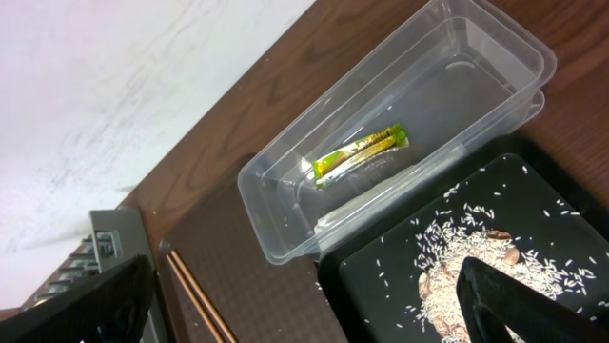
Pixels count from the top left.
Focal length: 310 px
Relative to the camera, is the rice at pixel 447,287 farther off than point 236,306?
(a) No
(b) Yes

(a) No

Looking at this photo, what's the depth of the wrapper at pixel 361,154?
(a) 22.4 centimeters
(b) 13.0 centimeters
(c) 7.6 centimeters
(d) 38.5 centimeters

(d) 38.5 centimeters

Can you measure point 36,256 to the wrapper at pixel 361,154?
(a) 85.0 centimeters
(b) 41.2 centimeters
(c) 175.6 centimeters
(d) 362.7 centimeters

(a) 85.0 centimeters

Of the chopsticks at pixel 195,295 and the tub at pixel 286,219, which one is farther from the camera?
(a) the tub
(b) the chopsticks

(b) the chopsticks

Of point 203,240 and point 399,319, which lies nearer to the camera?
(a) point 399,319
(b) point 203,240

(a) point 399,319

